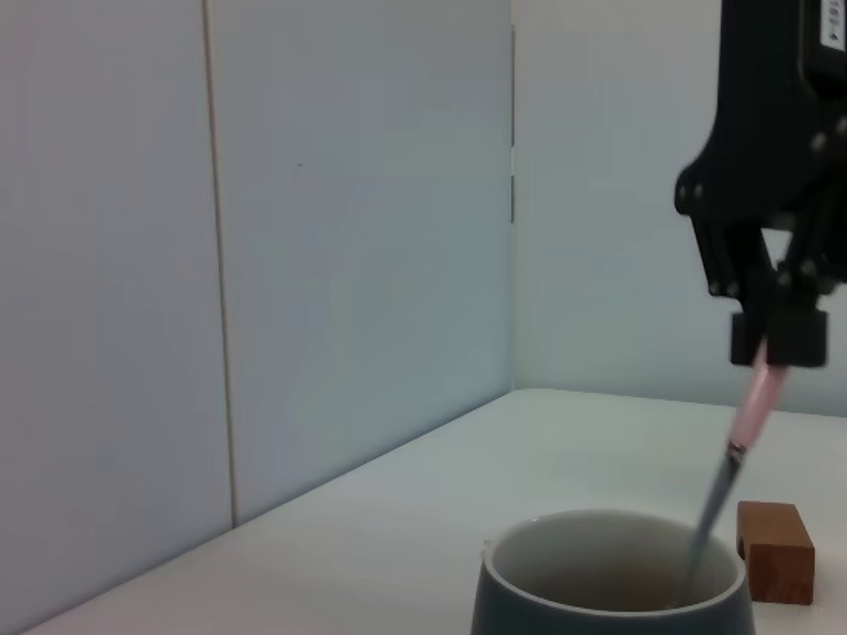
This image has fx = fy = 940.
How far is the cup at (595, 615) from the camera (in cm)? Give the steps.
True size ≈ 7.7 cm
Edge pixels: (473, 615), (752, 615)
Size in pixels = 752 − 473 = 279 px
Depth = focal length × true size / size in pixels = 940 × 7.7 / 279 = 25.9 cm
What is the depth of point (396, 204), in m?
0.680
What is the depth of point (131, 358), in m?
0.465
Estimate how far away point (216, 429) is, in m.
0.523
